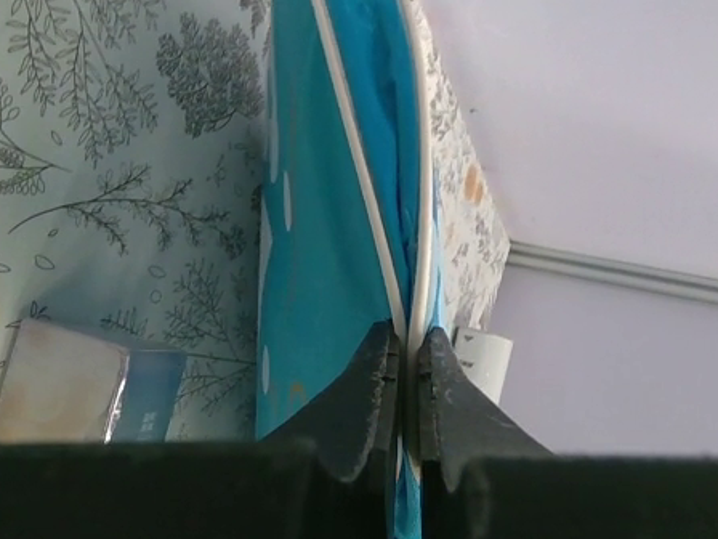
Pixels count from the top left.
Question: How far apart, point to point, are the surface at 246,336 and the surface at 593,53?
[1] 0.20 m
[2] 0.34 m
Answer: 2

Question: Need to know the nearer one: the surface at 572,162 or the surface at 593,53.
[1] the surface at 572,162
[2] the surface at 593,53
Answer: 2

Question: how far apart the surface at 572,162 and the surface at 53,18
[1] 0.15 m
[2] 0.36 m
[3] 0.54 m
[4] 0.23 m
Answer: 3

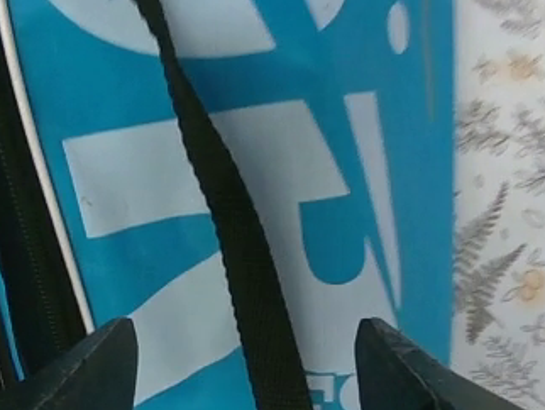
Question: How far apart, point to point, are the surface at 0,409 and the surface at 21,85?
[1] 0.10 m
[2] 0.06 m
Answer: 1

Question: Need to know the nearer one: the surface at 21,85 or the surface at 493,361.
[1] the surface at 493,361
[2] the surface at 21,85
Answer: 2

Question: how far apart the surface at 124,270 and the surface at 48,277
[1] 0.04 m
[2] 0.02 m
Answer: 2

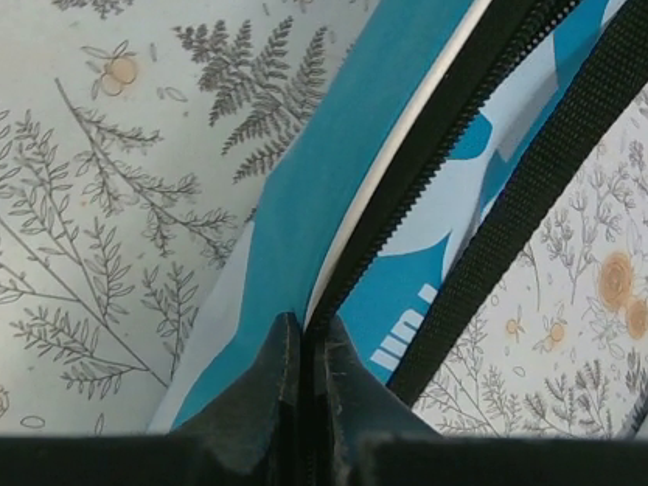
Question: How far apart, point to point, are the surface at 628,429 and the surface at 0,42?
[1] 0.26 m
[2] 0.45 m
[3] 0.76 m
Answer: 2

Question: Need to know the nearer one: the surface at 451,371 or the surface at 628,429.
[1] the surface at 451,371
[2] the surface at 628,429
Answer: 1

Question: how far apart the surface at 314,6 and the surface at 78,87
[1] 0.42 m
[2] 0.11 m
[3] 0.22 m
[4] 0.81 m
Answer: 2

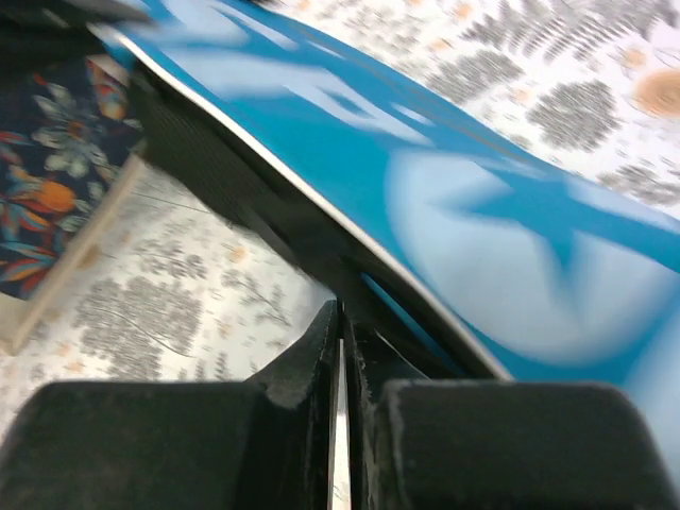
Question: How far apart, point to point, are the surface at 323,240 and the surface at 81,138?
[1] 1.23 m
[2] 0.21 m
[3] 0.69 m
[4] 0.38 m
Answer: 4

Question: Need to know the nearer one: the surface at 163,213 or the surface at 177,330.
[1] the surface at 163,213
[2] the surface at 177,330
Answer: 2

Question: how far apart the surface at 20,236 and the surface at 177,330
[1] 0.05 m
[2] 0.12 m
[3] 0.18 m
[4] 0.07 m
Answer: 3

